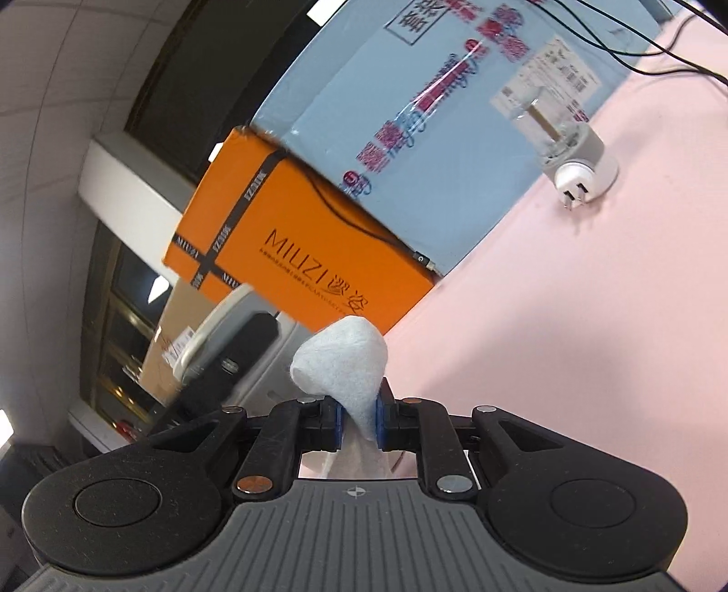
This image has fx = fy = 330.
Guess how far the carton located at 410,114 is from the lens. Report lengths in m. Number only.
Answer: 0.315
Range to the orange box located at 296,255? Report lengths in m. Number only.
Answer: 0.398
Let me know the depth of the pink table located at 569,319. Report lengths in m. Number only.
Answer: 0.169
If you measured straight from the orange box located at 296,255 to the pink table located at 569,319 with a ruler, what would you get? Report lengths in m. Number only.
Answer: 0.307
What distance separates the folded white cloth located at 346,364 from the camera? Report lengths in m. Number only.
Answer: 0.114
